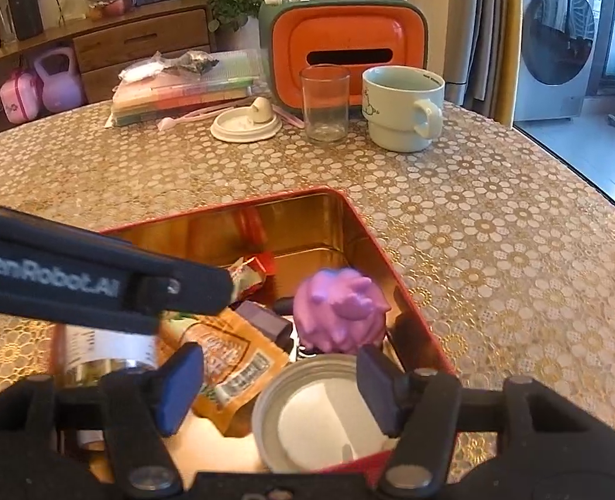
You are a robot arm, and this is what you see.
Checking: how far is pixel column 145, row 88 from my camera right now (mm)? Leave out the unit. 525
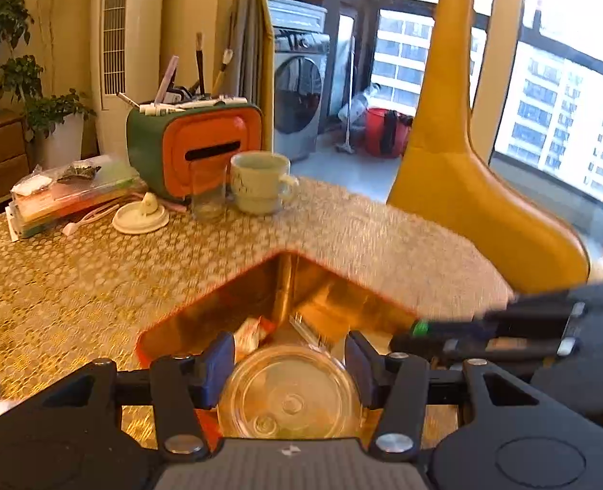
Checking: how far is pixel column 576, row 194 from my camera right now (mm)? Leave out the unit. 2156
